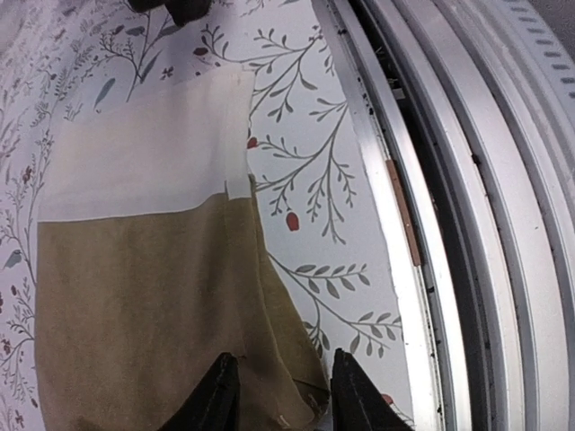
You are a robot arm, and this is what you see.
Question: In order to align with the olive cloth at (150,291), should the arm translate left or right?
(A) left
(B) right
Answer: (A) left

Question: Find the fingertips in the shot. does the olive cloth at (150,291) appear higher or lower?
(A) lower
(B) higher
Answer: (B) higher

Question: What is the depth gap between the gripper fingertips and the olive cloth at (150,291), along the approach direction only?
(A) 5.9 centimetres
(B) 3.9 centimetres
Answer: (B) 3.9 centimetres

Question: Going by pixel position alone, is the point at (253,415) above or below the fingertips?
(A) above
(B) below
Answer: (B) below

